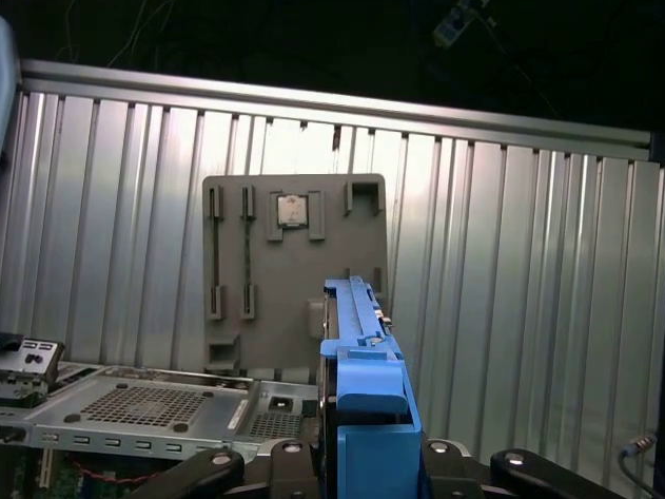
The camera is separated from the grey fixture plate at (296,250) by 47.2 cm.
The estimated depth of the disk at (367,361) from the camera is 11.3 cm.
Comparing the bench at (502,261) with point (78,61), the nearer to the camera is the bench at (502,261).
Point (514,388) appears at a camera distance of 48.7 cm.
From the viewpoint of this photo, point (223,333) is 46.2 cm away.
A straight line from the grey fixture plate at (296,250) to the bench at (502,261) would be 24.3 cm long.
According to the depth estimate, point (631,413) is 49.0 cm from the camera.
